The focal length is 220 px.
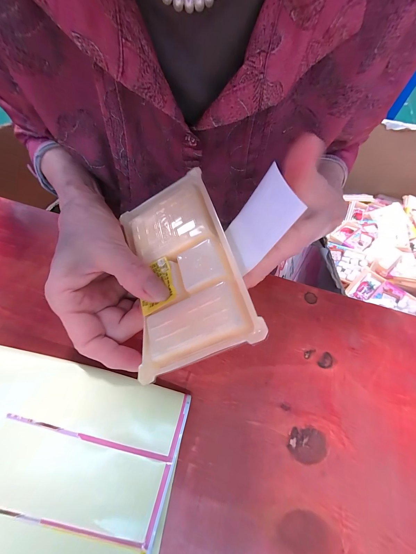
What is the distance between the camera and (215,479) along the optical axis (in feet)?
0.469

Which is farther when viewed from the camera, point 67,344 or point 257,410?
point 67,344

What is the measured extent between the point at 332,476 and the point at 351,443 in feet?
0.081

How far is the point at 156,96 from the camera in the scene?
0.505ft

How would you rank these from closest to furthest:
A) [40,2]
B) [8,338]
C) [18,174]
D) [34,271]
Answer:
[40,2] < [8,338] < [34,271] < [18,174]

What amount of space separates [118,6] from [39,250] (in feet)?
0.670

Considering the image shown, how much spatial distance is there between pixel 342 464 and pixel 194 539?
0.103 metres

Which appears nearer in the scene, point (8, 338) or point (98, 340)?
point (98, 340)

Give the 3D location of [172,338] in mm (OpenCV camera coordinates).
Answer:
(-21, 37, 131)

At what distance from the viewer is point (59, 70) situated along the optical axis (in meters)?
0.168

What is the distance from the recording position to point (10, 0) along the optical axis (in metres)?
0.133

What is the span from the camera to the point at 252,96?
160 millimetres

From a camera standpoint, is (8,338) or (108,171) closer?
(8,338)

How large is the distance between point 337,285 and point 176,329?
247mm

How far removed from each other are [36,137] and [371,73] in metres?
0.330

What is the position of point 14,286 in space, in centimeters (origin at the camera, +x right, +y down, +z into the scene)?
(-18.2, 0.9, 20.7)

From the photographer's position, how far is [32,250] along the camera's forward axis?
0.227m

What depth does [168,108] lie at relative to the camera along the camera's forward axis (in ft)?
0.532

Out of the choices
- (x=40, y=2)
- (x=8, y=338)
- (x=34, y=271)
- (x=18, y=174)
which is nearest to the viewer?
(x=40, y=2)

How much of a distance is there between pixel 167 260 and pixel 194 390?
3.90 inches

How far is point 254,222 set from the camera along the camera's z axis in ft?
0.425

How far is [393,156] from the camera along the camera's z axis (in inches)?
24.37

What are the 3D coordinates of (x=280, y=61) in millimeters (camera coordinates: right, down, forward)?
(49, -146, 150)
